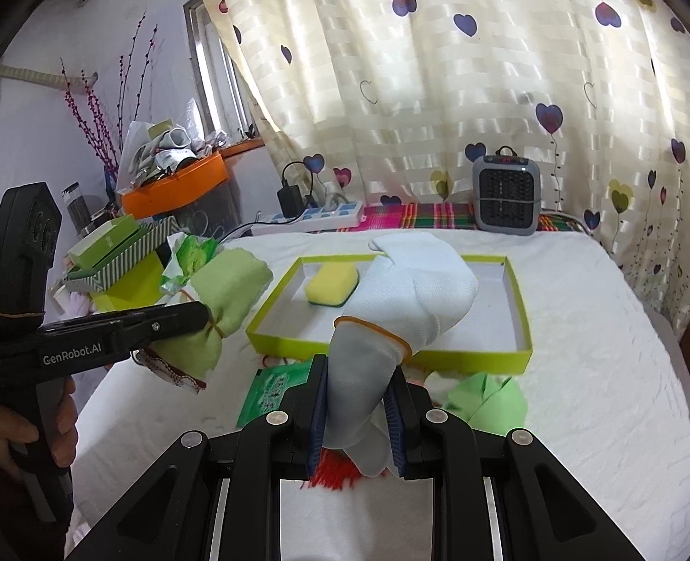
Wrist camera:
Q: Determine the distance from the shallow lime-edged tray at (523, 314) to the rolled white cloth at (414, 287).
A: That's roughly 19.0 centimeters.
Q: I'm wondering how far the yellow sponge at (332, 284) is from the point at (392, 94).
A: Roughly 41.9 centimeters.
Q: Tell me how far into the scene the yellow sponge at (332, 284) sits, measured from the camera.
A: Close to 32.9 centimeters.
Q: Does the rolled white cloth at (414, 287) or the point at (263, 462) sit farther from the camera?
A: The farther one is the rolled white cloth at (414, 287).
Q: Estimate the distance from the camera to the shallow lime-edged tray at (523, 314).
A: About 22.7 centimeters.
Q: Range to the point at (392, 94)?
A: That's 47.3 centimeters.
